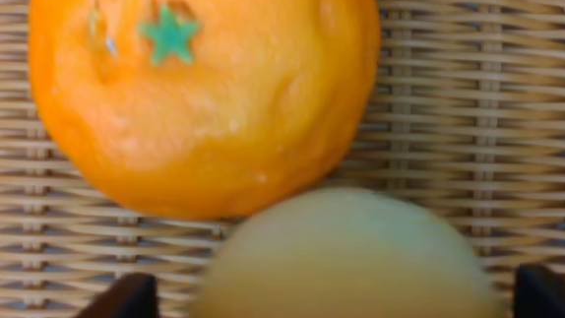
How far must I push the gripper forward so the fingertips line up with the tan basket @ column 472, row 88? Tell me briefly. Answer: Approximately 2.5 inches.
Straight-line distance, gripper fingertips to the orange @ column 198, row 57? Tell me briefly. Answer: My estimate: 2.2 inches.
does the gripper need to shift left to line up with the tan basket @ column 472, row 88
(Y/N) Answer: N
In the hand cam, gripper up or down to aim squarely at the tan basket @ column 472, row 88? Tell me briefly. Answer: Up in the wrist-cam view.
